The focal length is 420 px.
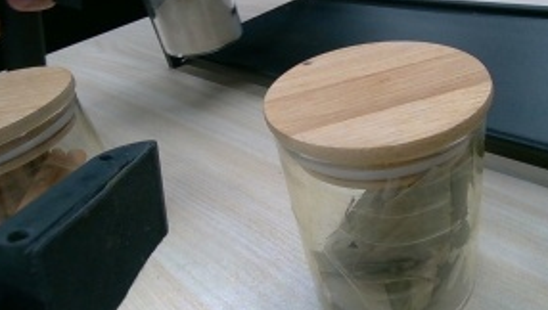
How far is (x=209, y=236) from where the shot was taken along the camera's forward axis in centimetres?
21.6

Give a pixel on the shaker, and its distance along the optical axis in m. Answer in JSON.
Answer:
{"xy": [200, 20], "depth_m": 0.294}

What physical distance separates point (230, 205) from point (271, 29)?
27.0 cm

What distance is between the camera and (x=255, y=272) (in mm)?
191

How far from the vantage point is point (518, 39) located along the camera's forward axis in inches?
12.32

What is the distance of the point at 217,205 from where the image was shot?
0.234 metres

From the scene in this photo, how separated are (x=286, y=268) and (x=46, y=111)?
11.3 centimetres

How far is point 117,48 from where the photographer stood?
51.7 cm

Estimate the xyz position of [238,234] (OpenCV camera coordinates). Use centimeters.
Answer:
(-1.7, 3.9, 21.2)

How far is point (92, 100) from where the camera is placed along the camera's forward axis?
0.395 m

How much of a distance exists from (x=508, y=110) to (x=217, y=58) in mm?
261

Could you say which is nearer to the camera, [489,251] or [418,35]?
[489,251]

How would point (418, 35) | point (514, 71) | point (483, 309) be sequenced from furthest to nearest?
point (418, 35) → point (514, 71) → point (483, 309)

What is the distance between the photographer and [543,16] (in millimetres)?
337

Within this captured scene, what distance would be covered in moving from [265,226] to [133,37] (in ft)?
1.385

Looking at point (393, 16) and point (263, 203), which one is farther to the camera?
point (393, 16)

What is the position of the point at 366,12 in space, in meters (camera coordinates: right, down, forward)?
(0.101, -0.156, 0.437)

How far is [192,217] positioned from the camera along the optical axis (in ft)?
0.758
